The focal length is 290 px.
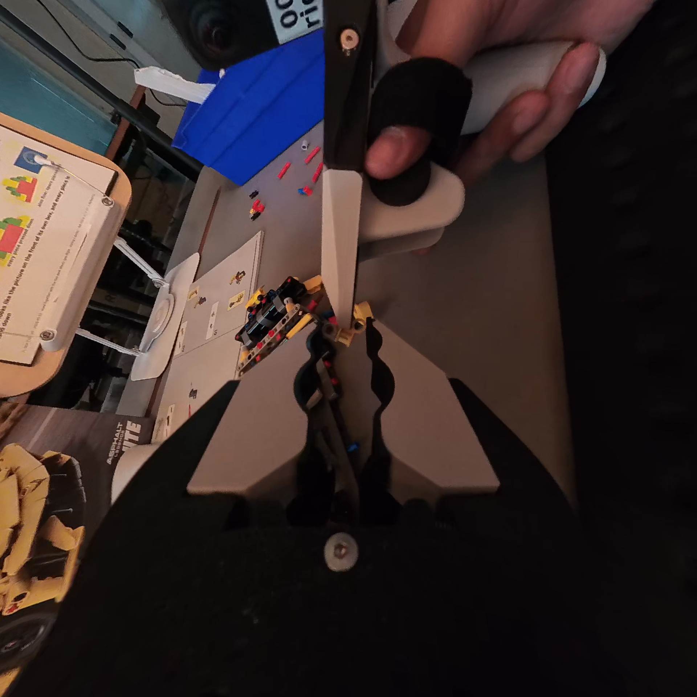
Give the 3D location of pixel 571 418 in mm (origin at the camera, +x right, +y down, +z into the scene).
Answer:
(91, 29, 120)

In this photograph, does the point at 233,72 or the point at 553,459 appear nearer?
the point at 553,459

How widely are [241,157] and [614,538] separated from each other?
0.532m

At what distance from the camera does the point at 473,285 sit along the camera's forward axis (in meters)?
0.172

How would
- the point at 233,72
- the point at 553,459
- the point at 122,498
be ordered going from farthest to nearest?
the point at 233,72
the point at 553,459
the point at 122,498

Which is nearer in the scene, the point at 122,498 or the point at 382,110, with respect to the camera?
the point at 122,498

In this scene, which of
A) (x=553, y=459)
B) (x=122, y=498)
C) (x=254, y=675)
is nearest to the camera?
(x=254, y=675)

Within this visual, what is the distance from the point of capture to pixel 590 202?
0.425ft

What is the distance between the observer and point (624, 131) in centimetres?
12.8

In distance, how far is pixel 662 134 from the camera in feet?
0.390

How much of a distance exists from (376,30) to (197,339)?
0.379m

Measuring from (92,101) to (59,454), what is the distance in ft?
16.219

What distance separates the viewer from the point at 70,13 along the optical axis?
3160 millimetres

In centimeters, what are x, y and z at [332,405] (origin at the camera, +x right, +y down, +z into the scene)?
(-1.2, 4.1, 21.2)

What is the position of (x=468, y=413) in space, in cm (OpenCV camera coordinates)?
(3.4, 1.8, 8.2)

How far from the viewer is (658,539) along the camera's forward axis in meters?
0.088

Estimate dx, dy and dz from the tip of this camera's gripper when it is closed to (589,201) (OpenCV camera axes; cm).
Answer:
(10.7, -5.1, -2.3)

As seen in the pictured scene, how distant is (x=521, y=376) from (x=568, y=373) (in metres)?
0.021

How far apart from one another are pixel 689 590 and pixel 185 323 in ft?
1.665

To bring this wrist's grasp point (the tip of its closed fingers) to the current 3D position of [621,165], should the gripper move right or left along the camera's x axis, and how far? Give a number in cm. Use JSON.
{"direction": "right", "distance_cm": 11.7}

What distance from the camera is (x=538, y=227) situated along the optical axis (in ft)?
0.522

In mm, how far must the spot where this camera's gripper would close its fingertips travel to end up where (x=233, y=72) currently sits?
351

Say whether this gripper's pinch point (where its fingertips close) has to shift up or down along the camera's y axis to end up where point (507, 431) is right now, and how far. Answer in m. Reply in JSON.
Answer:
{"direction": "down", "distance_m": 0.036}

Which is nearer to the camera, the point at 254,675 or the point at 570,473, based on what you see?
the point at 254,675

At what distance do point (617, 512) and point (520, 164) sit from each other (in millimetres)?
185

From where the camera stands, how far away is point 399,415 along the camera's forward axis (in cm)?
8.2

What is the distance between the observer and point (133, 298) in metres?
1.808
